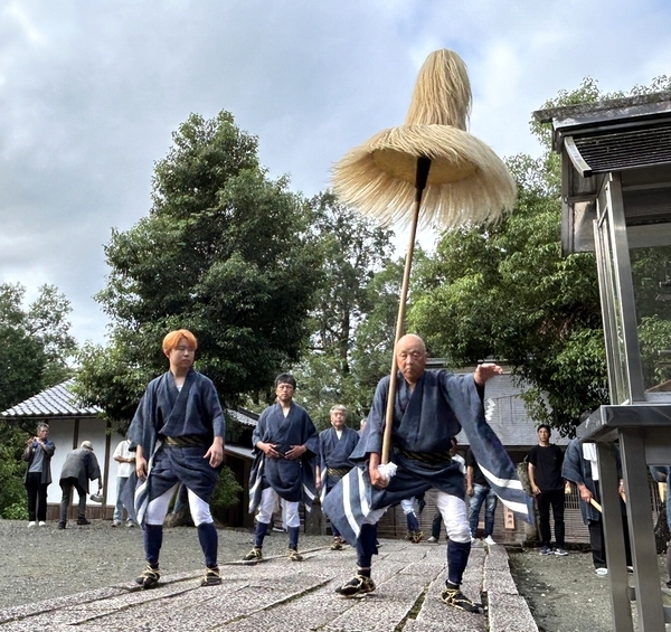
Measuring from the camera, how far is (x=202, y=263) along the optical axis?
547 inches

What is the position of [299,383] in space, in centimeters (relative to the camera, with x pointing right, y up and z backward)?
(-132, -244, -2383)

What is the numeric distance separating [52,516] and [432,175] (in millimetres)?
17157

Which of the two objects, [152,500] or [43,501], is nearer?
[152,500]

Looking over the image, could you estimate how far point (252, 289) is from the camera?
13109mm

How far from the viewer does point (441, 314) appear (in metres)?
13.1

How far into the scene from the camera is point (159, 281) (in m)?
13.4

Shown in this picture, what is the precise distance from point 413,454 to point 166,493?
1.90 meters

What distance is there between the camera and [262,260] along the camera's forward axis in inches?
551

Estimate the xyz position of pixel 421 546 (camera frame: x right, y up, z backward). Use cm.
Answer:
(127, -342, -973)

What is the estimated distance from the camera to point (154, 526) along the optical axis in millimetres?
4707

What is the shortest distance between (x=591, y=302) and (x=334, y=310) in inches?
741

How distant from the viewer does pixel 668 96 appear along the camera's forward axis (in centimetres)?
323

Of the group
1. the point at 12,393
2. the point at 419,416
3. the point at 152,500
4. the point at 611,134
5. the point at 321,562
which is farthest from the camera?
the point at 12,393

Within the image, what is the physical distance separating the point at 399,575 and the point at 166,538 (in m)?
6.33

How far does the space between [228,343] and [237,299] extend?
3.05 feet

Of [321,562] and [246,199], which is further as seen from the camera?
[246,199]

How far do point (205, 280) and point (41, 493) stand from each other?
514 centimetres

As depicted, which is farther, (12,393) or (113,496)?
(12,393)

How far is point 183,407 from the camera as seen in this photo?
15.6 ft

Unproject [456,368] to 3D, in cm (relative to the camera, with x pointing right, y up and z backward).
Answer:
(266, -115, -1435)

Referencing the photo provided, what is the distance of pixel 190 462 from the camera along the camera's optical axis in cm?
467

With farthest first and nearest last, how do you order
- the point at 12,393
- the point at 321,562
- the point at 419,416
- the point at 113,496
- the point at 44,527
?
the point at 12,393
the point at 113,496
the point at 44,527
the point at 321,562
the point at 419,416
